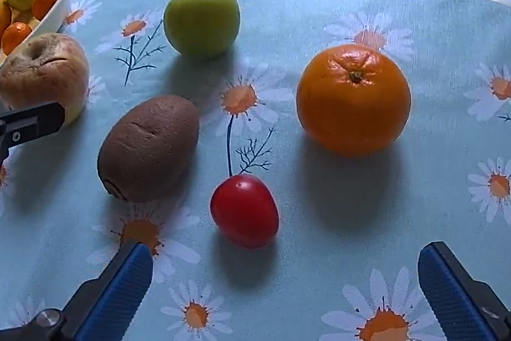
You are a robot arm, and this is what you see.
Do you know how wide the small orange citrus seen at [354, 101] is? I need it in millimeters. 55mm.
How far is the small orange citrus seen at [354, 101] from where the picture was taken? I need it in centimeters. 15.0cm.
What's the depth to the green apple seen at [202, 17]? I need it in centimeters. 19.3cm.
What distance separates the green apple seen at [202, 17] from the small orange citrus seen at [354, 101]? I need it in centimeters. 10.8cm.
